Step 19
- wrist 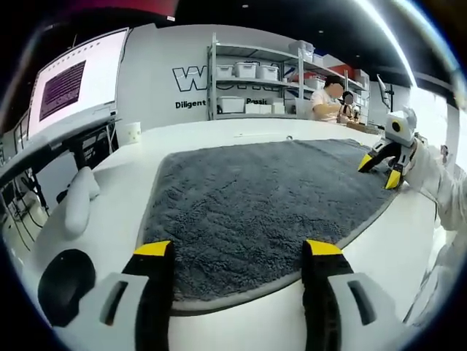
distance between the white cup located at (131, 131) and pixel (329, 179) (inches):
26.2
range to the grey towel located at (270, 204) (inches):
6.8
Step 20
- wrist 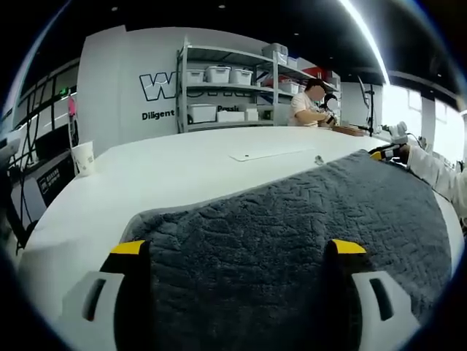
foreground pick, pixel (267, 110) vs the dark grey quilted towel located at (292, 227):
dark grey quilted towel located at (292, 227)
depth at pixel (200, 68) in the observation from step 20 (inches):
81.4
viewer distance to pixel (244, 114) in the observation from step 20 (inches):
95.8
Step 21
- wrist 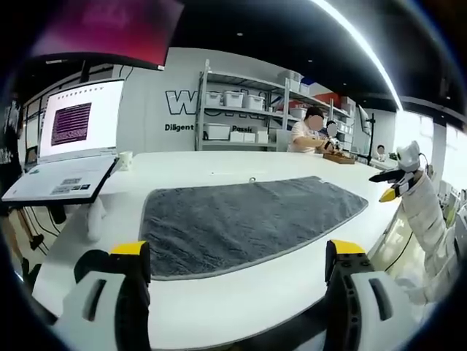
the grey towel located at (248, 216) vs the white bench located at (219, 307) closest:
white bench
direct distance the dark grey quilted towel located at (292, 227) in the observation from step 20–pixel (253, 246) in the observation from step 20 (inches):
1.7
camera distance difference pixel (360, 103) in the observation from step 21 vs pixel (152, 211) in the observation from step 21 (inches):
142.1
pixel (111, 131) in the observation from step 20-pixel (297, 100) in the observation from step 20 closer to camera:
pixel (297, 100) in the observation from step 20
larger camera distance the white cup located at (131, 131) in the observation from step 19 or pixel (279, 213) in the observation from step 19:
white cup located at (131, 131) in the observation from step 19
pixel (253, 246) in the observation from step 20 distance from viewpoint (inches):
4.5
